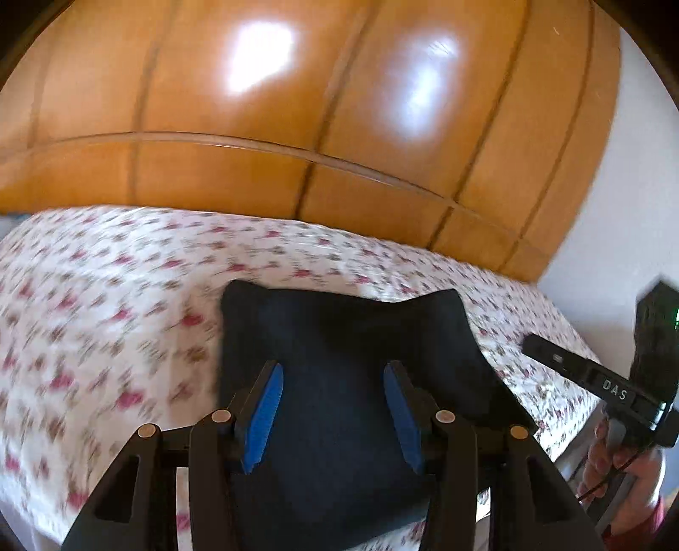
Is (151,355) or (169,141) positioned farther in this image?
(169,141)

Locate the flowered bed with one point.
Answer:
(106, 296)

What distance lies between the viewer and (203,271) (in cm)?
32.8

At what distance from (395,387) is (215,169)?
0.519 meters

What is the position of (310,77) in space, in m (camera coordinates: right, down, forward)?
(-0.043, -0.409, 0.363)

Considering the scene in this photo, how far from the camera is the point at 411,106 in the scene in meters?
0.430

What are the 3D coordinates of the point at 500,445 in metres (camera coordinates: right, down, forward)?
(0.054, 0.048, 0.061)

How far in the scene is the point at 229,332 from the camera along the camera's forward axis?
0.814 feet

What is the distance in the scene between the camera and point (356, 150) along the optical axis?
48.3 centimetres

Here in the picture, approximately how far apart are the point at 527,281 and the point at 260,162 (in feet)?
3.656

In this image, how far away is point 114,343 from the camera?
0.648 ft

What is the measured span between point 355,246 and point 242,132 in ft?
1.073

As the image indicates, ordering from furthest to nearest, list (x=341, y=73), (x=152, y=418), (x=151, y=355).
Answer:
(x=341, y=73), (x=151, y=355), (x=152, y=418)

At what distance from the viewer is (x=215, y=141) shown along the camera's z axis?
16.04 inches

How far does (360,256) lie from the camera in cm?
49.6

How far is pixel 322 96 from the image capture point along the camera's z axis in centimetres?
39.4

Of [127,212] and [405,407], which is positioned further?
[127,212]

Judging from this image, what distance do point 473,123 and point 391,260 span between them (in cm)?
41.4

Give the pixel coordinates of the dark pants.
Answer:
(339, 364)
